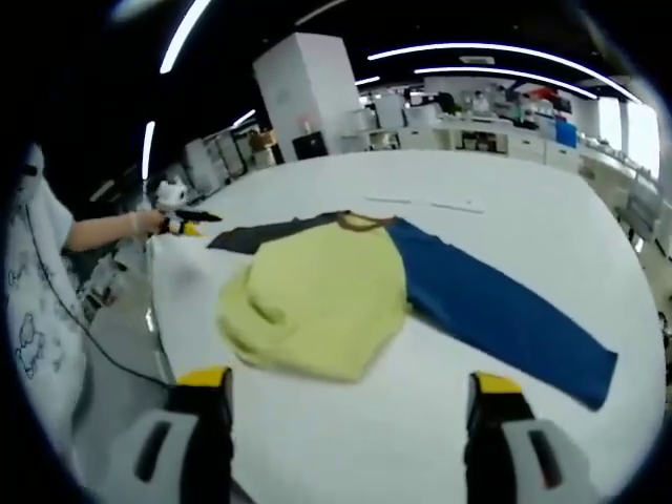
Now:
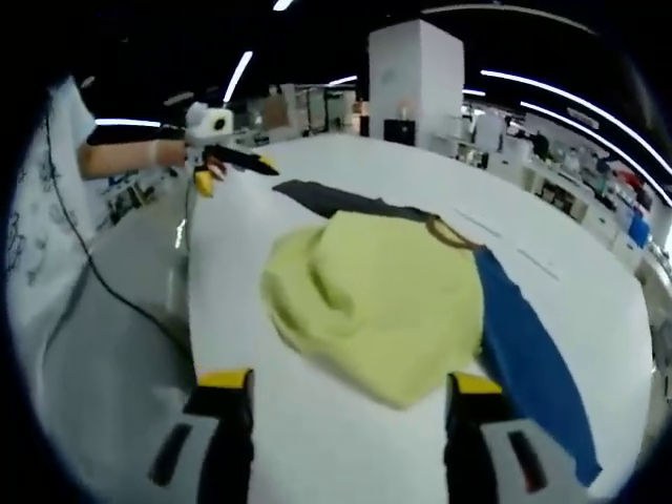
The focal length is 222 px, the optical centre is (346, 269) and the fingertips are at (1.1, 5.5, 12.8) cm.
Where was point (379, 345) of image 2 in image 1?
[313, 337]
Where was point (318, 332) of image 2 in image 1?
[264, 345]
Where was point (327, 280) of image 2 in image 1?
[261, 304]
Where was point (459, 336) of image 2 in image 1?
[388, 302]
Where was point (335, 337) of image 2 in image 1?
[278, 344]
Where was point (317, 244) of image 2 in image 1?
[249, 278]
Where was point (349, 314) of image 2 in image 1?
[283, 323]
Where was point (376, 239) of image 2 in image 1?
[295, 254]
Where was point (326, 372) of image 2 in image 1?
[284, 375]
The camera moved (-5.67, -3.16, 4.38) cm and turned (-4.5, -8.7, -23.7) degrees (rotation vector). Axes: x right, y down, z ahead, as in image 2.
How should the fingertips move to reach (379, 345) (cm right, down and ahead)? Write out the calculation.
Match in image 1: (313, 337)
Lens distortion: too large to triangulate
Depth by eye ≈ 20.4 cm
Right of the camera ≈ 3.2 cm
Down from the camera ≈ 7.4 cm
Offset = (right, down, depth) - fingertips = (3.2, 7.4, 20.4) - (1.1, 5.5, 12.8) = (2.1, 1.9, 7.6) cm
Between the fingers? no
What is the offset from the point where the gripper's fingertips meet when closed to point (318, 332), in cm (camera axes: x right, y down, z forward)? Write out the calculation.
Match in image 1: (264, 345)
Lens distortion: small
With the camera's turn undone = (264, 345) rotated by (4.5, 8.7, 23.7) degrees = (282, 293)
Disparity in y = 293 - 332 = -39 px
Pixels from centre = 293 - 269 = 24 px
Depth = (focal length * move down - pixels from centre * move ahead) / disparity = (222 * (-3.16) - 24 * 4.38) / (-39) = (-701.52 - 105.12) / (-39) = -806.64 / (-39) = 20.7 cm
Right of the camera ≈ -2.7 cm
Down from the camera ≈ 6.0 cm
Offset = (right, down, depth) - fingertips = (-2.7, 6.0, 20.7) - (1.1, 5.5, 12.8) = (-3.8, 0.5, 7.9) cm
Between the fingers? no
